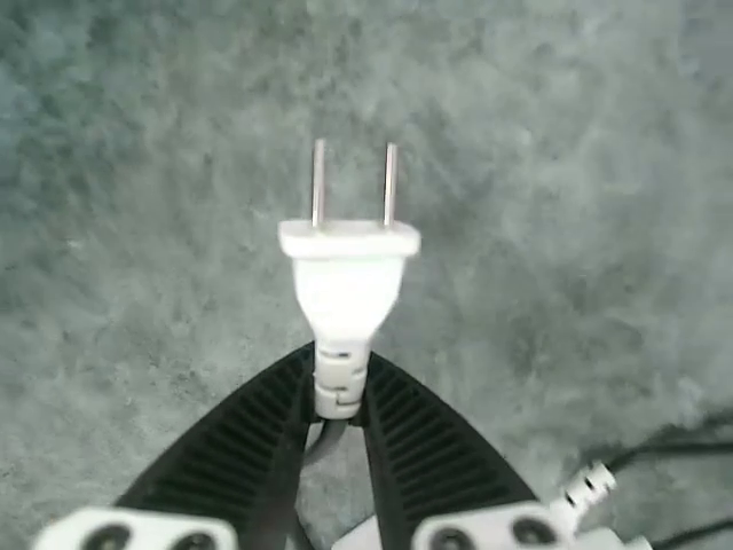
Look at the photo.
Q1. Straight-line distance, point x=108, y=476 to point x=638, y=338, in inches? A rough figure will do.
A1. 6 inches

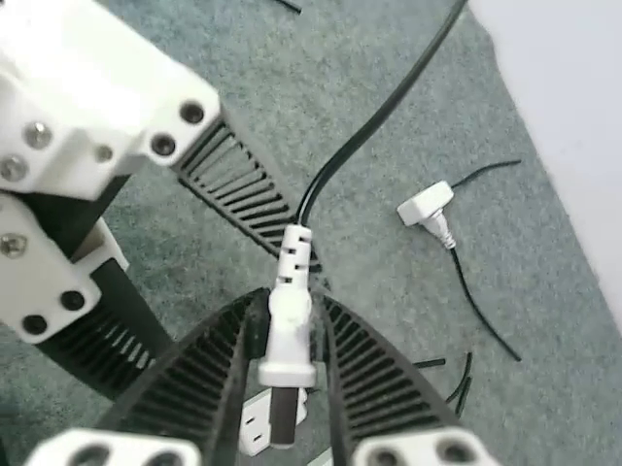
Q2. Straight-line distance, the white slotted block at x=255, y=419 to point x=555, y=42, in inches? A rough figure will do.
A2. 18 inches

